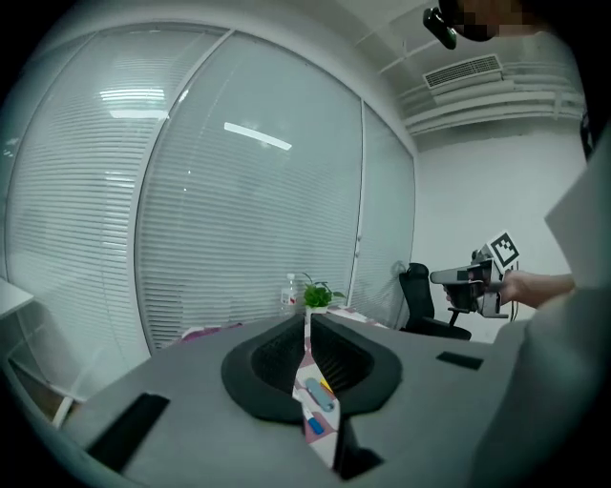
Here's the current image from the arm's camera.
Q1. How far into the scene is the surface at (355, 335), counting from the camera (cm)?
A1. ~6.7 cm

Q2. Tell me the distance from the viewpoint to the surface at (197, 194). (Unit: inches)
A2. ~17.9 in

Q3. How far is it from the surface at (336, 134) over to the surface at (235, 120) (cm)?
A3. ~61.1 cm

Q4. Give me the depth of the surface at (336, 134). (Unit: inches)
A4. ~30.9 in

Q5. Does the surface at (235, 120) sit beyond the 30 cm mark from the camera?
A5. yes

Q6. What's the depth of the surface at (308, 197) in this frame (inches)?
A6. ~28.2 in

